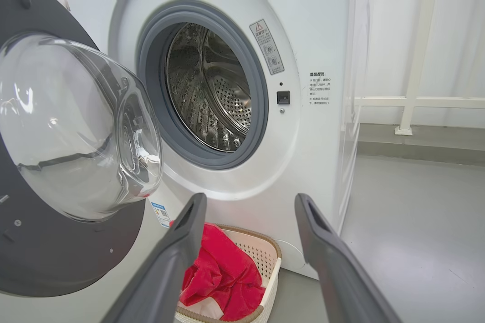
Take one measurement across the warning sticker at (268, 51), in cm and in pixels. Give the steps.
Physical span ≈ 8.2 cm
Endpoints: (256, 22), (278, 72)
Span in pixels = √((278 − 256)² + (72 − 22)²) = 55 px
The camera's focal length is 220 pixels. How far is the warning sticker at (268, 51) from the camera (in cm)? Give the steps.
Depth = focal length × physical span ÷ span in pixels = 220 × 8.2 ÷ 55 = 32.8 cm
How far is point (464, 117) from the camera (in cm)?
100.1
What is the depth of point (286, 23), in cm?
31.0
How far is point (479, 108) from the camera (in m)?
0.857
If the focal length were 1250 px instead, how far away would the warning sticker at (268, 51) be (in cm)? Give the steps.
Depth = focal length × physical span ÷ span in pixels = 1250 × 8.2 ÷ 55 = 186.4 cm
